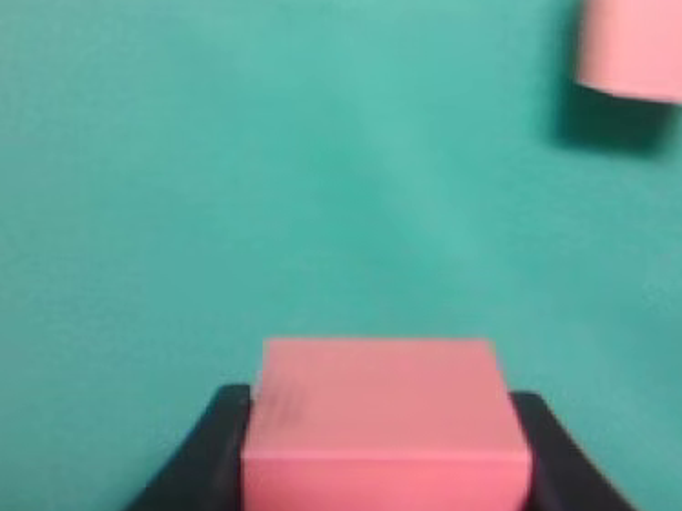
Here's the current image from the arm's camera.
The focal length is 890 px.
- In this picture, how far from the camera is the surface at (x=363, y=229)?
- The depth is 230 mm.
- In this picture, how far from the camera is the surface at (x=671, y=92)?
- The depth is 182 mm.
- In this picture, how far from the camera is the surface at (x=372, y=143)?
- The depth is 223 mm.
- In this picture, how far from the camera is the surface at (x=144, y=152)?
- The depth is 231 mm.
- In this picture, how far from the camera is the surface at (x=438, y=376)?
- The depth is 117 mm.
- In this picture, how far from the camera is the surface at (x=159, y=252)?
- The depth is 239 mm.
